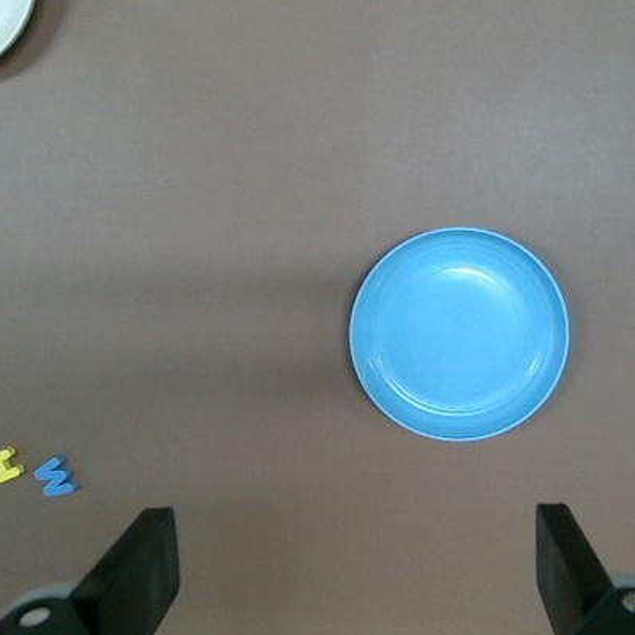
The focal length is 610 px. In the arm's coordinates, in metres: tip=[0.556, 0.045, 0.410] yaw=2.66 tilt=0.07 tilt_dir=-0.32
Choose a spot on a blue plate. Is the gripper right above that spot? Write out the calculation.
Blue plate: pixel (458, 335)
Spot straight below the gripper: (414, 299)
Gap right in the picture ≈ 0.040 m
Gap up in the picture ≈ -0.034 m
Picture right, in the arm's axes = (cos(yaw), sin(yaw)) = (cos(2.66), sin(2.66)) = (-0.886, 0.463)
Picture up, in the arm's axes = (-sin(yaw), cos(yaw)) = (-0.463, -0.886)
Move = gap right × picture right + gap up × picture up = 0.040 × (-0.886, 0.463) + (-0.034) × (-0.463, -0.886) = (-0.020, 0.049) m
Goal = tip + move = (0.556, 0.045) + (-0.020, 0.049) = (0.536, 0.094) m
Length of the move = √((-0.020)² + 0.049²) = 0.053 m
Lined up (within 0.02 m)? 0.053 ≥ 0.02, so no
